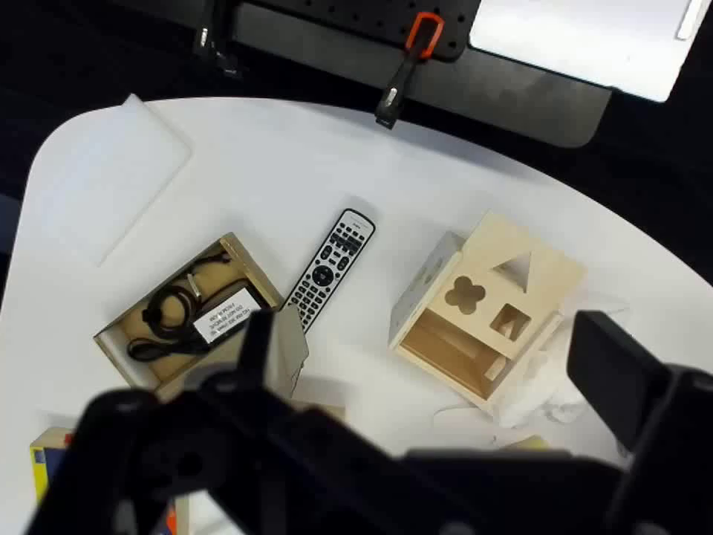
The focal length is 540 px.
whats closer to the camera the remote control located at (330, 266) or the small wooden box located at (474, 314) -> small wooden box
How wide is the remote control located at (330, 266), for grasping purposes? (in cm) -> 4.9
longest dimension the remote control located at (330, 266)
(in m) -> 0.165
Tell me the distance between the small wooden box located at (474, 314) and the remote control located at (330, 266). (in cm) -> 21.2
